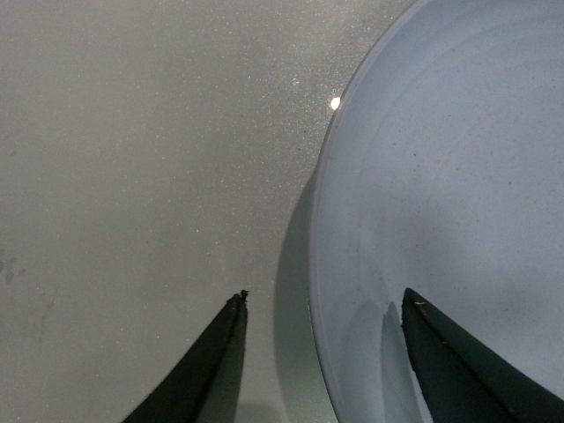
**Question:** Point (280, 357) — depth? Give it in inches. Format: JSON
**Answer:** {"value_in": 4.6}

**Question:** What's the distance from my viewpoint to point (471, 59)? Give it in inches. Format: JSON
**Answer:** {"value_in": 4.7}

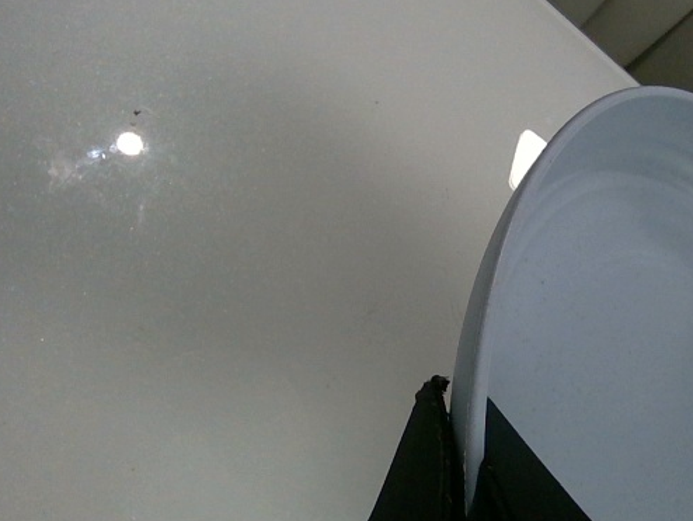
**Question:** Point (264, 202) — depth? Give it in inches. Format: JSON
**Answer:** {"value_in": 14.1}

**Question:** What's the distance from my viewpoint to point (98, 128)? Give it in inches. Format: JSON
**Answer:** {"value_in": 12.8}

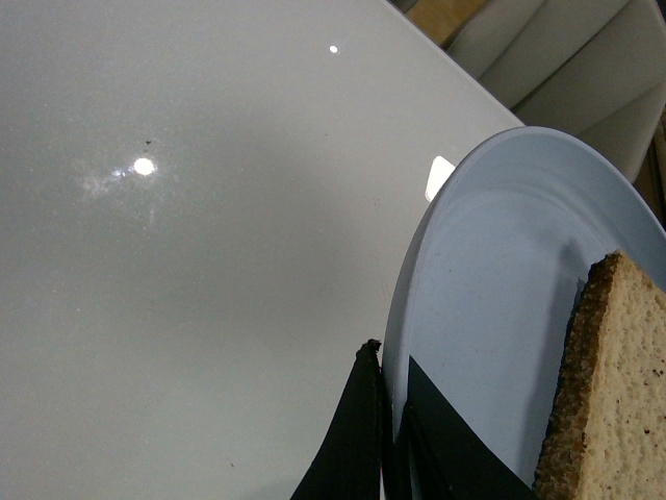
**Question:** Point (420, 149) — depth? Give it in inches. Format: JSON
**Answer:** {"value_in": 20.3}

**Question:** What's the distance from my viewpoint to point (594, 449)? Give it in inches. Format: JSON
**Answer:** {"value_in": 4.9}

